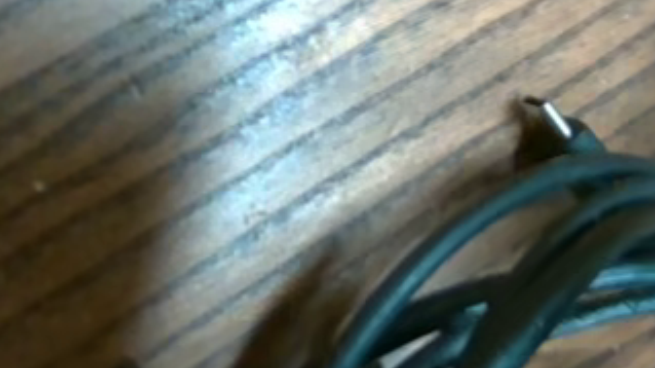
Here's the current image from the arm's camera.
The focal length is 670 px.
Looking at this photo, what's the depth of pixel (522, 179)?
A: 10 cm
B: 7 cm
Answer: A
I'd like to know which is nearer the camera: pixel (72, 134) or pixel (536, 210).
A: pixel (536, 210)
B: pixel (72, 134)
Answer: B
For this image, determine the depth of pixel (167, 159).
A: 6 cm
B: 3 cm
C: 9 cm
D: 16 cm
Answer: C
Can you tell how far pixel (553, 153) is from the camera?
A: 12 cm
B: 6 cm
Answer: A
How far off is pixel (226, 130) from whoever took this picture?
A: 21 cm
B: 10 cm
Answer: B
